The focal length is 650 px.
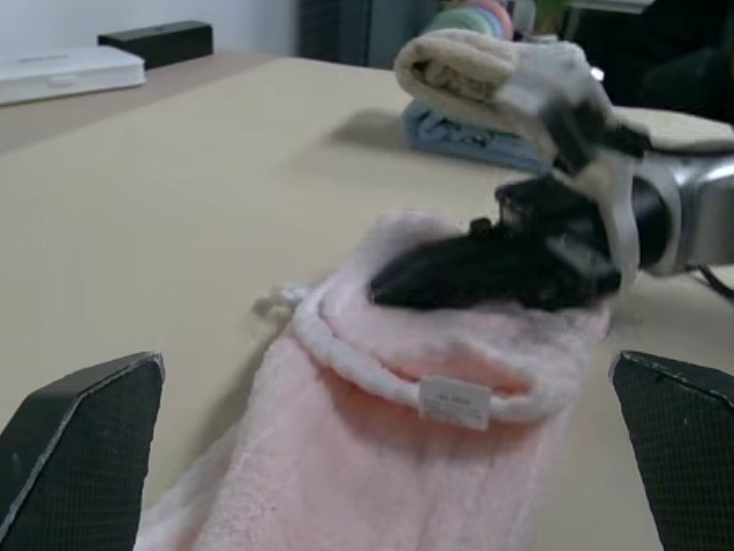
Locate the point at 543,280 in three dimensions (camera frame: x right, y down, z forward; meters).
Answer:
(0.077, 0.003, 0.289)

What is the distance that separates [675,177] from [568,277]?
0.081 metres

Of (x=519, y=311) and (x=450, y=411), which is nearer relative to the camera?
(x=450, y=411)

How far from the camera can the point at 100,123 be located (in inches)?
23.37

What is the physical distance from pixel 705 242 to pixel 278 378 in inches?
8.78

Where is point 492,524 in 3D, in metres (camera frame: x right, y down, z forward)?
(0.041, 0.081, 0.206)

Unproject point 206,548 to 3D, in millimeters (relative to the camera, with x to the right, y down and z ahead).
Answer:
(-45, 77, 173)

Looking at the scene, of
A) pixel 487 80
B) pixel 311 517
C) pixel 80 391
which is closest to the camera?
pixel 80 391

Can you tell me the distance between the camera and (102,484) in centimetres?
7.5

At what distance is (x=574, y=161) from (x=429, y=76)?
0.948ft

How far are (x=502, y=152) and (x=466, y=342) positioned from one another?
1.103 feet

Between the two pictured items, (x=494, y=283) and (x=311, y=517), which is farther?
(x=494, y=283)

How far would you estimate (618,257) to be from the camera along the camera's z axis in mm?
293

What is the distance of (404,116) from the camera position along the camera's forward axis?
0.580 meters

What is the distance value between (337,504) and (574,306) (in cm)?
15.1

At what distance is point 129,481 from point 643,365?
0.246 feet

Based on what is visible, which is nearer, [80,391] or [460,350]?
[80,391]

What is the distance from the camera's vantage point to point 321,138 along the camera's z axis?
59.1cm

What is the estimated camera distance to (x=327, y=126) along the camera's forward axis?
0.624 metres

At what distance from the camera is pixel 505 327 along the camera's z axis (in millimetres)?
276

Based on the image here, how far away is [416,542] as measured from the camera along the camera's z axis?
197 millimetres

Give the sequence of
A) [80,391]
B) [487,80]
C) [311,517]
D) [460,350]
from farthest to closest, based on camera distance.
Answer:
[487,80] → [460,350] → [311,517] → [80,391]

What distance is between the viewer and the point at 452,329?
0.268 m
